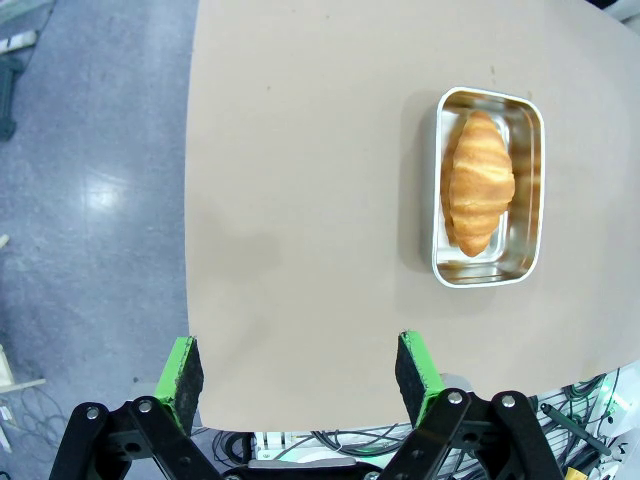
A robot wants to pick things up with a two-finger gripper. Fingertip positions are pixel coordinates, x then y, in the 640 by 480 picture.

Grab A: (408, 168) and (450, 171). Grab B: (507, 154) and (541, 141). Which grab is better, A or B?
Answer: B

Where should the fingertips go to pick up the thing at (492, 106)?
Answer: [[469, 83], [471, 112]]

